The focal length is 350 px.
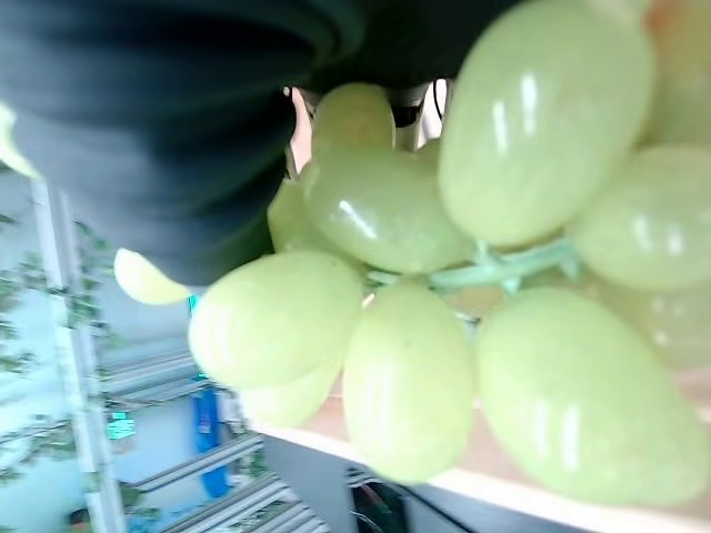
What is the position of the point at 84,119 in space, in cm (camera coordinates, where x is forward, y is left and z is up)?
(4.4, 3.2, 2.1)

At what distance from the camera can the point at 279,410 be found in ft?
0.261

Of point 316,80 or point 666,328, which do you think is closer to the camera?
point 666,328

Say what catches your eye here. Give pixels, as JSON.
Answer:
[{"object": "green stem", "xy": [506, 265]}]

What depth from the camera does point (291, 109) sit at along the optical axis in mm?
60

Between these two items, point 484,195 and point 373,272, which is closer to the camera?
point 484,195

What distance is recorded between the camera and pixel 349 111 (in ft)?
0.275

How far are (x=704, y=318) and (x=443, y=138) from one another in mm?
54

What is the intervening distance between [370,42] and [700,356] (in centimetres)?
8.4

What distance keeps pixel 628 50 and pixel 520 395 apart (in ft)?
0.174

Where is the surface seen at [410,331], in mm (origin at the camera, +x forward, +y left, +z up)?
(69, -14, -9)

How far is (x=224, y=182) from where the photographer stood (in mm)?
55

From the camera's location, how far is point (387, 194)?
69 millimetres

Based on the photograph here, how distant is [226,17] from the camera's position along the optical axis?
4.4 centimetres

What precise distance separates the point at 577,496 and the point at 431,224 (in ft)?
0.171

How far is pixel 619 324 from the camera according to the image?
60 millimetres

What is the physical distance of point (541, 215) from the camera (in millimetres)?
57
